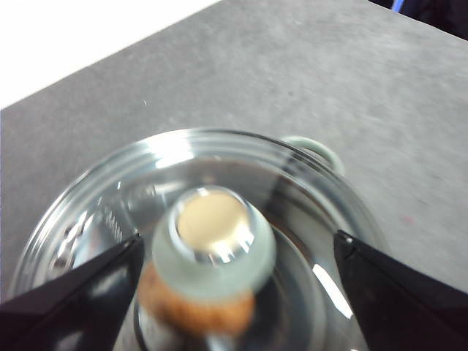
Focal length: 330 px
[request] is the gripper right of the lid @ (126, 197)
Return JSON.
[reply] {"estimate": true}
